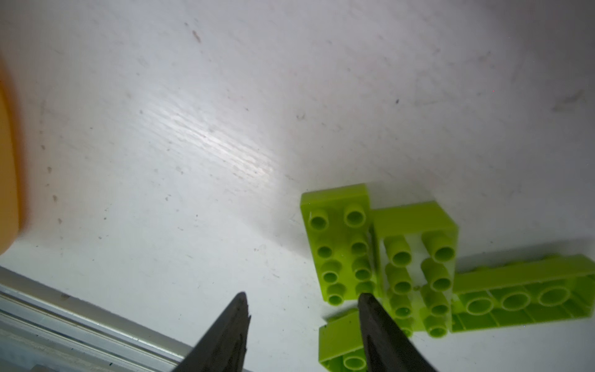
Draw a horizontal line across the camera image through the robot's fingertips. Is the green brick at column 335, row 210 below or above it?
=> above
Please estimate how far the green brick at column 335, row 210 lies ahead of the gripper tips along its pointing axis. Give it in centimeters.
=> 2.0
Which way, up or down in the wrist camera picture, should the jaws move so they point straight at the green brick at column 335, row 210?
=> up
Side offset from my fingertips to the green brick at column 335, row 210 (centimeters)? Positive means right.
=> +1.7
